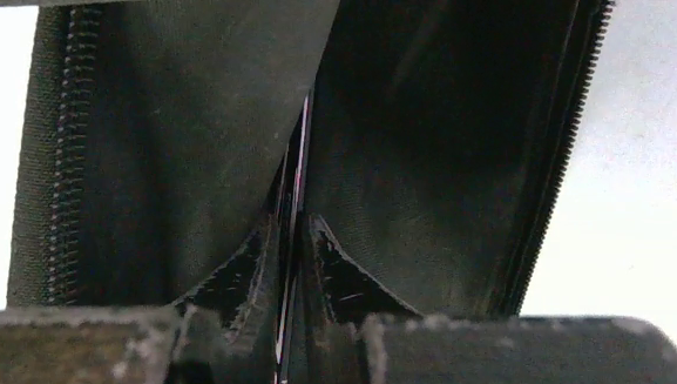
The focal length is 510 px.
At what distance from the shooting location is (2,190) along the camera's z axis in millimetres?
254

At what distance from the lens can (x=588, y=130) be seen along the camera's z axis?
0.809 feet

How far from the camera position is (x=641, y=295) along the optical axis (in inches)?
9.18

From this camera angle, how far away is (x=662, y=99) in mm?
248

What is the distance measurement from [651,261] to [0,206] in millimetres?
318

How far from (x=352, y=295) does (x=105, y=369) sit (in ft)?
0.195

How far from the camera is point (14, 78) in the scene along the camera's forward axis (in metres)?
0.264

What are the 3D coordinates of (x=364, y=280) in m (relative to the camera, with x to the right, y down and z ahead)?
(0.005, 0.016, 0.096)

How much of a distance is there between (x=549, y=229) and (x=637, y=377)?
219 mm

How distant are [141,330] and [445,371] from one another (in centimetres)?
2.0

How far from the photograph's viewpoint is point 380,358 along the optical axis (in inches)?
1.36

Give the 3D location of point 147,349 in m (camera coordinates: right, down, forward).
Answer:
(-0.013, 0.010, 0.033)

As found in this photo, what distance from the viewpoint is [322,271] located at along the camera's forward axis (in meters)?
0.099

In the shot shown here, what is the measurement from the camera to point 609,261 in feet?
0.774

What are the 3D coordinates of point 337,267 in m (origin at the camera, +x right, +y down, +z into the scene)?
(-0.001, 0.015, 0.102)

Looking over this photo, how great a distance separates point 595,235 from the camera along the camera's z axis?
23.8 centimetres
